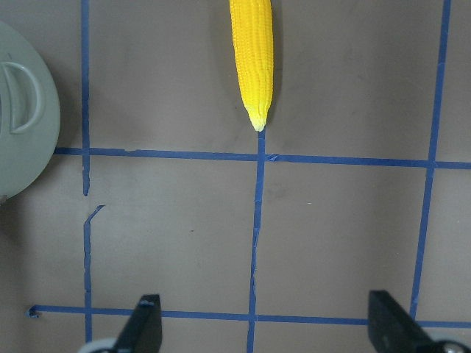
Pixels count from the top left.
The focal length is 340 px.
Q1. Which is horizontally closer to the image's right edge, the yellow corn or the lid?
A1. the yellow corn

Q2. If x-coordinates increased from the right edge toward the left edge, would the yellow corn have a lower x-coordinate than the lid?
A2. yes

